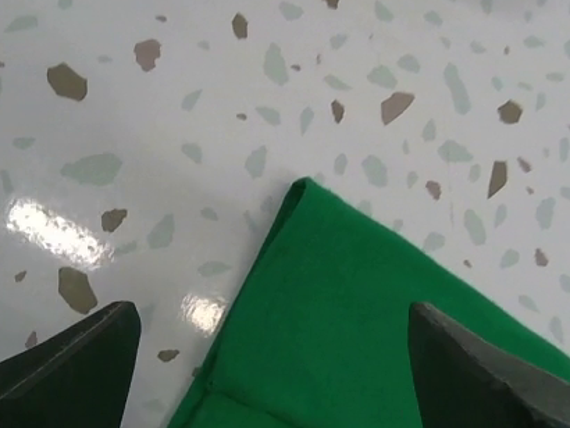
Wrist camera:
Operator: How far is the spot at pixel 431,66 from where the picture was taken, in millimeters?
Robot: About 312 mm.
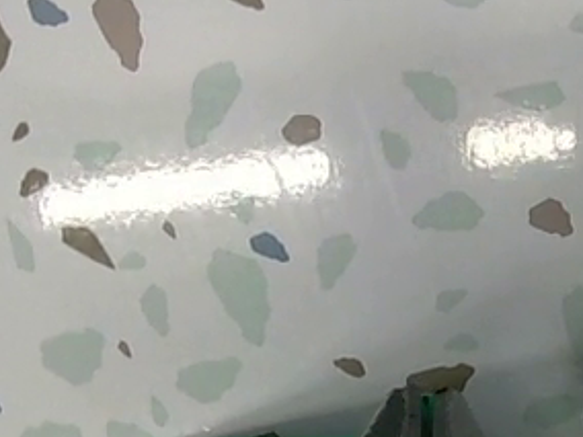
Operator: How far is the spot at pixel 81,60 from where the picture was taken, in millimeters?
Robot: About 229 mm.
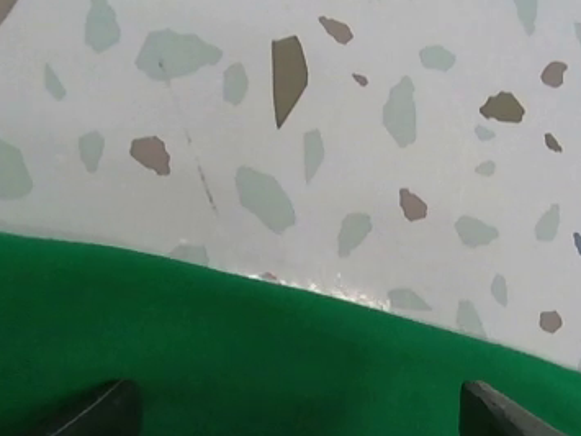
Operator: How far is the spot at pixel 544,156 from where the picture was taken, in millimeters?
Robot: About 219 mm.
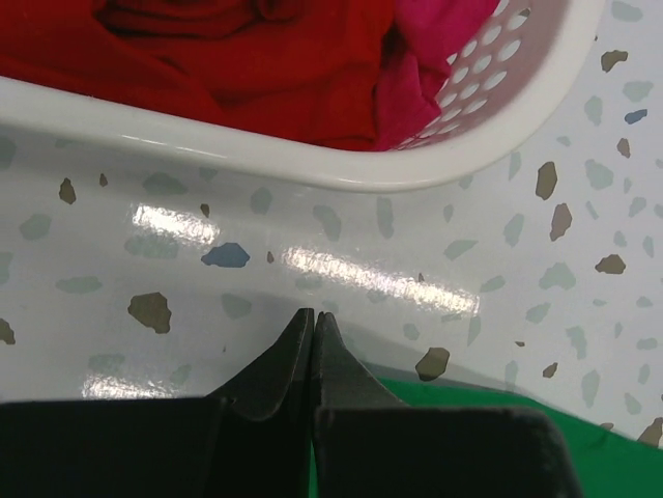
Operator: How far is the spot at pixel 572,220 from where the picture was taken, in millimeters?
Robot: About 213 mm.
